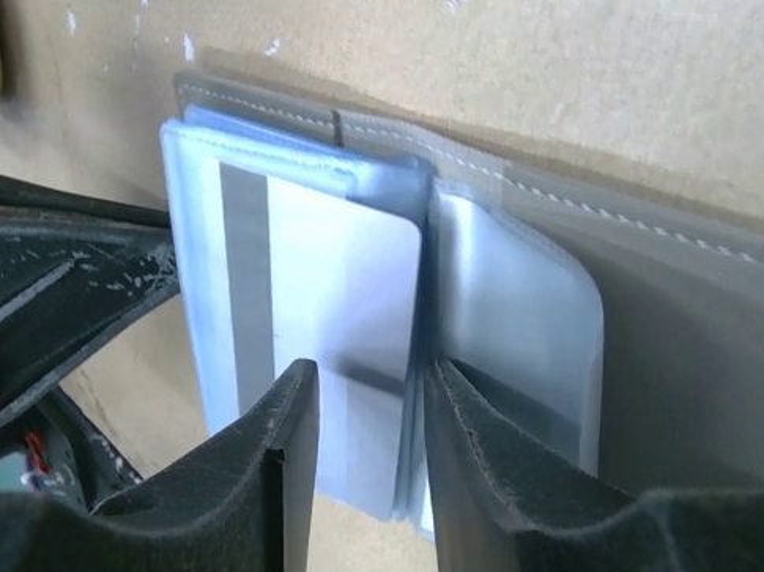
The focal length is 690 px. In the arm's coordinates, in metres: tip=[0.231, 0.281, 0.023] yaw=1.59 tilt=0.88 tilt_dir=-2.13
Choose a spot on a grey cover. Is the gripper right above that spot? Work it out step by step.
Grey cover: at (752, 320)
Going straight down, the gripper lands at: (375, 369)
Offset right in the picture: about 0.068 m
Offset up in the picture: about 0.033 m
Picture right, in the arm's axes = (cos(yaw), sin(yaw)) = (cos(1.59), sin(1.59)) = (-0.019, 1.000)
Picture up, in the arm's axes = (-sin(yaw), cos(yaw)) = (-1.000, -0.019)
Move = offset right * picture right + offset up * picture up = 0.068 * (-0.019, 1.000) + 0.033 * (-1.000, -0.019) = (-0.034, 0.067) m
Target = tip + move = (0.231, 0.281) + (-0.034, 0.067) = (0.197, 0.348) m
Distance to move = sqrt((-0.034)^2 + 0.067^2) = 0.075 m
Lined up (within 0.02 m)? 0.075 >= 0.02, so no
